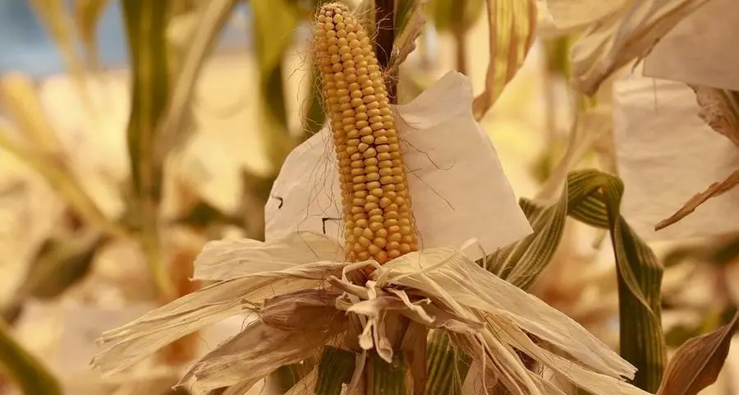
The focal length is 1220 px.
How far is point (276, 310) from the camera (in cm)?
74.5
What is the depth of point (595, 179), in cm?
88.7
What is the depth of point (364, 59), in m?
0.737
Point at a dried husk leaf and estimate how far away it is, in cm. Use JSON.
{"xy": [493, 305], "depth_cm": 73.4}
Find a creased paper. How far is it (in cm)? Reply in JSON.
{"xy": [433, 177], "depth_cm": 77.8}
